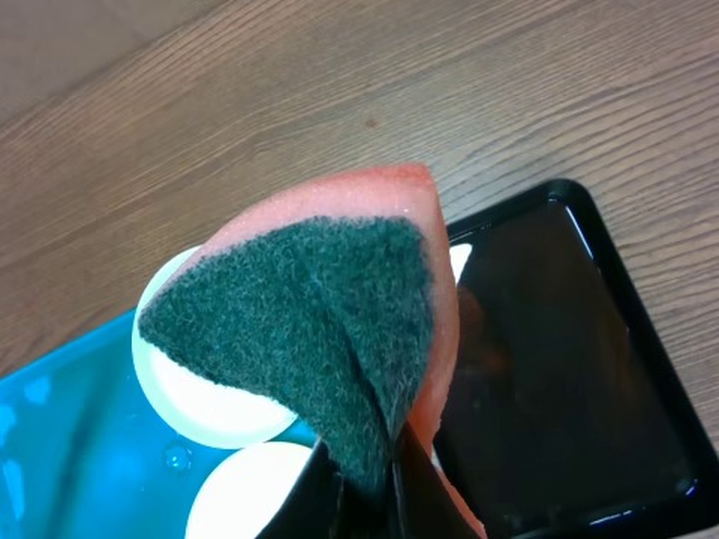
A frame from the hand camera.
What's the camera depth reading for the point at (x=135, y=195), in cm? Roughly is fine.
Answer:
52 centimetres
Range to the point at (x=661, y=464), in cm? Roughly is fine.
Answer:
37 centimetres
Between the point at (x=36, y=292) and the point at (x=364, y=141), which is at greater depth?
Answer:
The point at (x=36, y=292)
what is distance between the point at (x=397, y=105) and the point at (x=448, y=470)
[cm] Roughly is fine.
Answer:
33 centimetres
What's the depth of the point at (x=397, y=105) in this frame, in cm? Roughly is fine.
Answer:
45 centimetres
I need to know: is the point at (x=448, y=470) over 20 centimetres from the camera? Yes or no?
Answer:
Yes
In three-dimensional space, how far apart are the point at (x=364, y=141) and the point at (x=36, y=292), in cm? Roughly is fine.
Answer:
40 centimetres
